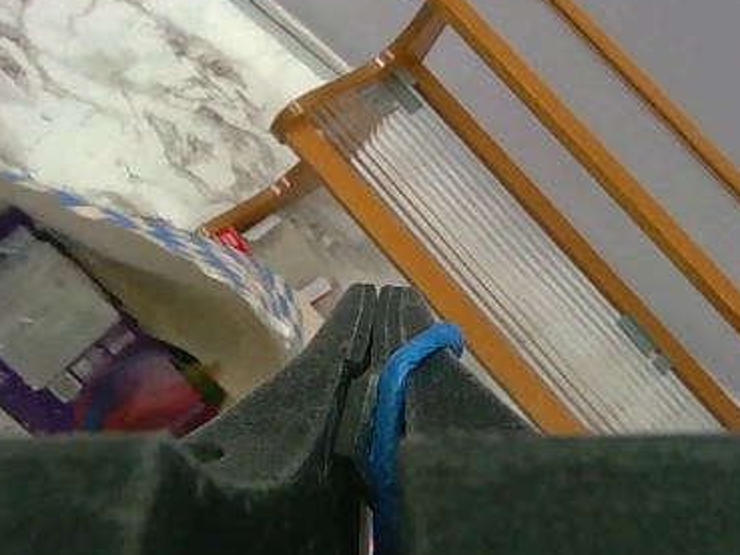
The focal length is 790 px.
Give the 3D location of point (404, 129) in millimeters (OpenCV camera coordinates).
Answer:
(25, -109, 572)

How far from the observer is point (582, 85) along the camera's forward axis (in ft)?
1.565

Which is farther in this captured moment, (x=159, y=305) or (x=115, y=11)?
(x=115, y=11)

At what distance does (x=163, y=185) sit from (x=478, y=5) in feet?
0.994

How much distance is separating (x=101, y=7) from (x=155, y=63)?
0.074 m

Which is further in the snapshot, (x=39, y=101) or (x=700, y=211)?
(x=39, y=101)

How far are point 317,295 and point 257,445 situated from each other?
0.560 meters

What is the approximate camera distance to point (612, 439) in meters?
0.034

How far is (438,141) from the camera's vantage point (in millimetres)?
580

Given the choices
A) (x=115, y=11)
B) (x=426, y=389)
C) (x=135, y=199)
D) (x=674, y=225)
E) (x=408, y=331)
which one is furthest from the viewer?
(x=115, y=11)

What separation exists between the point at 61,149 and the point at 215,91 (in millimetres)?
149

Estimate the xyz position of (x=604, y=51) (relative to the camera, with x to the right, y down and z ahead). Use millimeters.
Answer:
(147, -142, 476)

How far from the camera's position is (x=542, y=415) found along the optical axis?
49.9 cm

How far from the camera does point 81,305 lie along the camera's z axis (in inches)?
16.60

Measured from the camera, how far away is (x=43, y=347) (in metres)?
0.413

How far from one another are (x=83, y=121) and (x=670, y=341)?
19.41 inches

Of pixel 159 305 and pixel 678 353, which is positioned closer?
pixel 159 305

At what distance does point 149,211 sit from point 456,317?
0.275m

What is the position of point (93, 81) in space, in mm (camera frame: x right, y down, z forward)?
(-235, -168, 671)

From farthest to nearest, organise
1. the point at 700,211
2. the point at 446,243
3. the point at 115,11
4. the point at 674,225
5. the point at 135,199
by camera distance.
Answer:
1. the point at 115,11
2. the point at 135,199
3. the point at 446,243
4. the point at 700,211
5. the point at 674,225

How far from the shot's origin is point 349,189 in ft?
1.704

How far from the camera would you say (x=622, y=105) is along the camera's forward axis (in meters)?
0.477

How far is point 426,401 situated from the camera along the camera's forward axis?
0.089 metres
